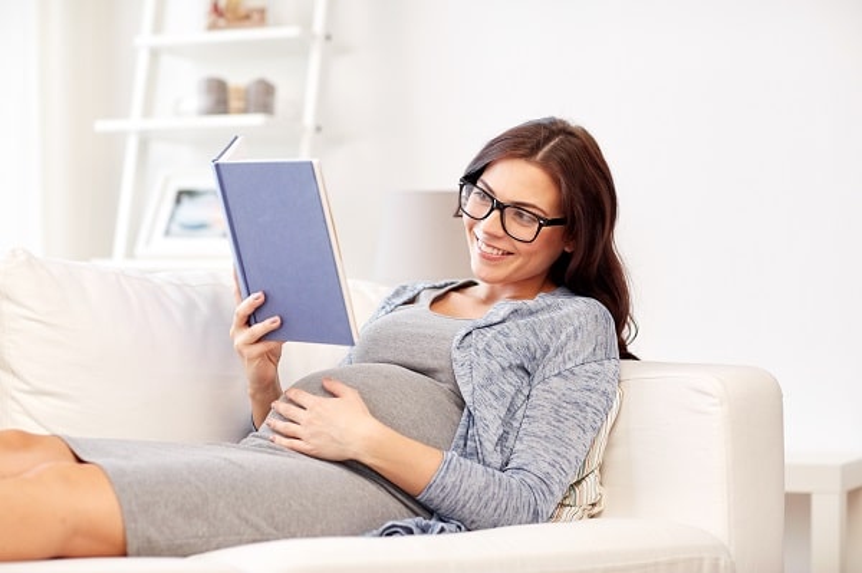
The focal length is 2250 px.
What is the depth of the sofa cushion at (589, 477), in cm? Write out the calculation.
Edge pixels: (621, 388), (551, 521)
True size ≈ 19.6 cm
Apparent size = √((621 - 551)² + (521 - 388)²) = 150 px
Depth = focal length × true size / apparent size = 2250 × 19.6 / 150 = 294.0 cm
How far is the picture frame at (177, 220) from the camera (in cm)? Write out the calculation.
Edge pixels: (135, 247), (230, 247)
True size ≈ 20.5 cm
Apparent size = 230 - 135 = 95 px
Depth = focal length × true size / apparent size = 2250 × 20.5 / 95 = 485.5 cm
